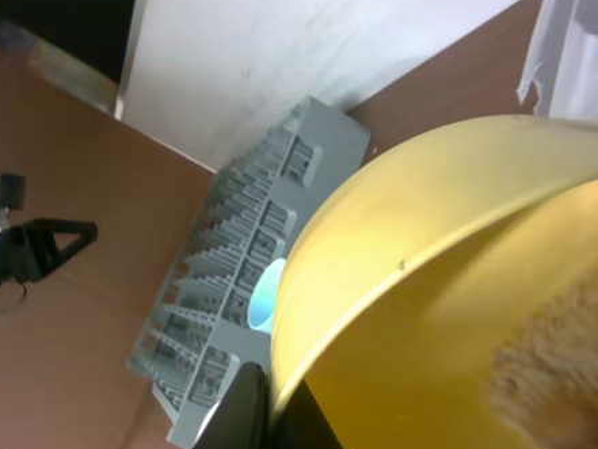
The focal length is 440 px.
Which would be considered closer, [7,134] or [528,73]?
[528,73]

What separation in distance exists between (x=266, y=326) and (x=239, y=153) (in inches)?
27.94

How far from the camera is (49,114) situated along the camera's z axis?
105.2cm

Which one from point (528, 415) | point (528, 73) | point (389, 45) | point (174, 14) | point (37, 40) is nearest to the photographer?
point (528, 415)

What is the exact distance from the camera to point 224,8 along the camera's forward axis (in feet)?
2.061

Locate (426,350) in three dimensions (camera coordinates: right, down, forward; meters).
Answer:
(0.040, 0.040, 0.141)

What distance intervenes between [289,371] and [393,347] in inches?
2.82

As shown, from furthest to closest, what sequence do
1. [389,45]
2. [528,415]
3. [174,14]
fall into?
[174,14] → [389,45] → [528,415]

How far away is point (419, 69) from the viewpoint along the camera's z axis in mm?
589

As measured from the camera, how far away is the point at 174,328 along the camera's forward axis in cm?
82.3

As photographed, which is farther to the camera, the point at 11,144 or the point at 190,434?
the point at 11,144

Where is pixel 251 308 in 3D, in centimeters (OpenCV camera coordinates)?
(-5.1, 8.9, 46.4)

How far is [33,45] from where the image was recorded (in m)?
0.973

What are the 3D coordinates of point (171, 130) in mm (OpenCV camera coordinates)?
(-323, -237, 1094)

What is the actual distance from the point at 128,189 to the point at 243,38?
0.602m

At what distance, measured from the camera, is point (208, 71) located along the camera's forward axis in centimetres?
79.1

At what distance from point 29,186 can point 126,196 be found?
0.226 m

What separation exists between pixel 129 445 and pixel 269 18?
0.955m

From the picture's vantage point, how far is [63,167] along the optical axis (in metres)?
1.050

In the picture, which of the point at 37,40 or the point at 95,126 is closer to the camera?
the point at 37,40

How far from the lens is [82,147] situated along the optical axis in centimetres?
107.8

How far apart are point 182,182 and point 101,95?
0.978 ft

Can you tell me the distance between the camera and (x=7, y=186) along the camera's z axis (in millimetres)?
507
